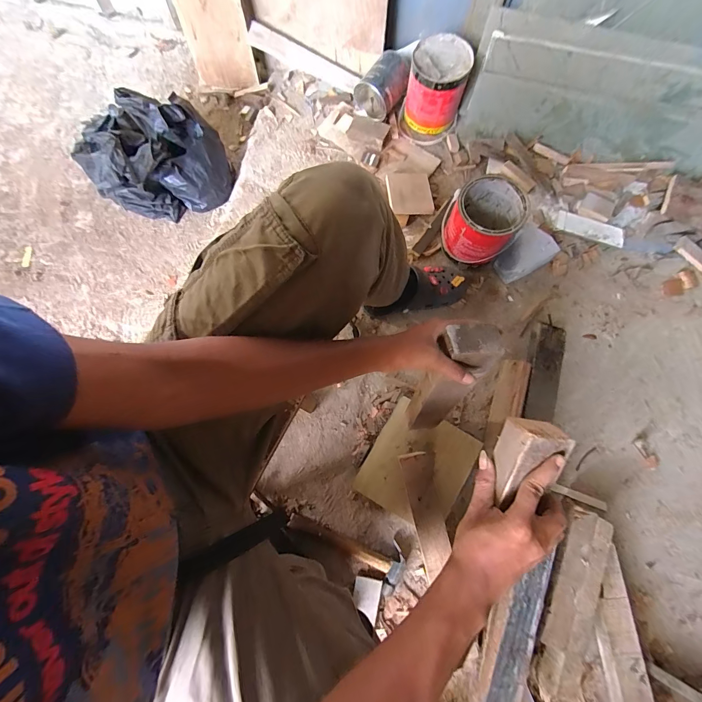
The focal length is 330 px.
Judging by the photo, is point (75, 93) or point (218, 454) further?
point (75, 93)

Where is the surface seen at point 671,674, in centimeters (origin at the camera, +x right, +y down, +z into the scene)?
(60.0, 60.6, 62.5)

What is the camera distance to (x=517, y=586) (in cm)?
59.8

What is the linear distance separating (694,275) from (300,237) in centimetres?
109.0

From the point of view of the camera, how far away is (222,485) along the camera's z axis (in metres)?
0.394

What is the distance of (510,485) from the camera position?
0.365 m

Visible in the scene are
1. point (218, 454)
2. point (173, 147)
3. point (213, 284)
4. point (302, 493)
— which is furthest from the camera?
point (173, 147)

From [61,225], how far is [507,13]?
1.282m

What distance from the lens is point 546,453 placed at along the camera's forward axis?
35.9cm

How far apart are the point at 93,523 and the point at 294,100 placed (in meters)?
1.142

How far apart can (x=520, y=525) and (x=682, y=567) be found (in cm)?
67.9

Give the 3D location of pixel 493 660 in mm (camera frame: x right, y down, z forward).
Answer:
(246, 534, 577)

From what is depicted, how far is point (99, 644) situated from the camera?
239 millimetres

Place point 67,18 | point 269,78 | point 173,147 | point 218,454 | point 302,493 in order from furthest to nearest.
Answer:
point 67,18
point 269,78
point 173,147
point 302,493
point 218,454

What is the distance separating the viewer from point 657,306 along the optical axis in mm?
847

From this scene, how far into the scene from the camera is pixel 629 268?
34.08 inches

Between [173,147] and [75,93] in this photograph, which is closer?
[173,147]

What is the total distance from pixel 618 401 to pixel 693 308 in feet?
1.115

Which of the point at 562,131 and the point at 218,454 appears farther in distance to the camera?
the point at 562,131

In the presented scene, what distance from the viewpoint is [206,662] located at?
32.9 centimetres

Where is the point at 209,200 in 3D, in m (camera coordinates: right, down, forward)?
(-0.382, -0.407, 0.902)

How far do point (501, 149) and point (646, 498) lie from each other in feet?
3.067

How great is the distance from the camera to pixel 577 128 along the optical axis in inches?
35.57
